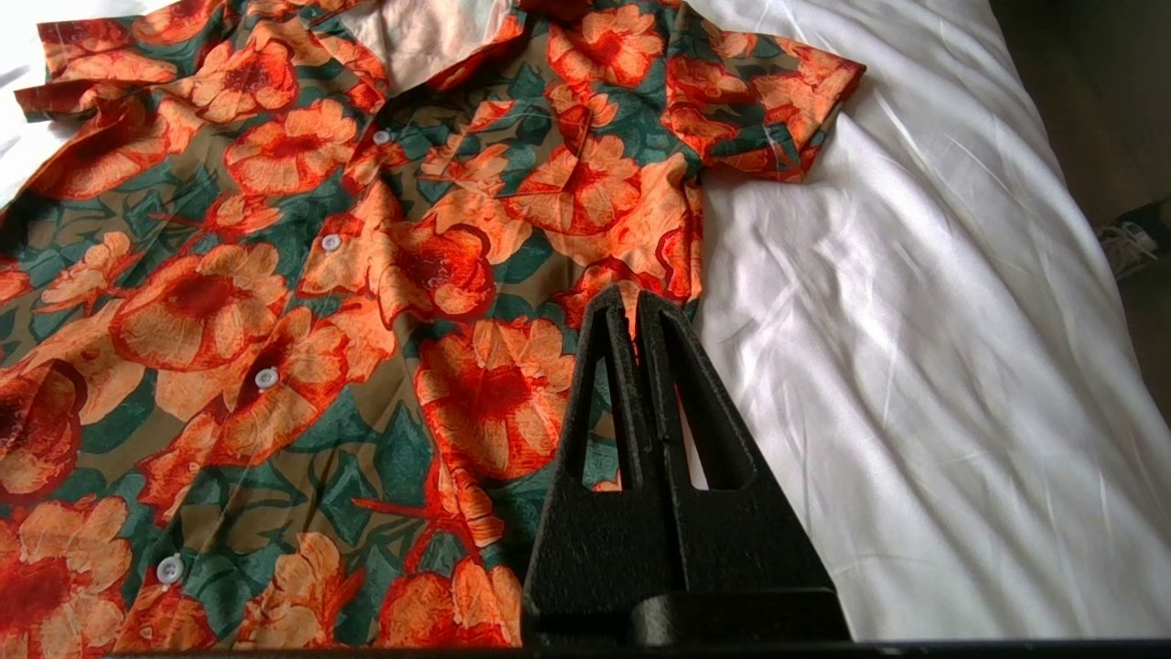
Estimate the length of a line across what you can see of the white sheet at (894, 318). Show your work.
True size: about 26.8 cm
Opposite edges: (700, 322), (1120, 314)
Size in pixels = sqrt((1120 - 700)^2 + (322 - 314)^2) = 420 px
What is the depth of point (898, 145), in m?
0.435
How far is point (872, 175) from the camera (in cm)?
42.0
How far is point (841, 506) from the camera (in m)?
0.300
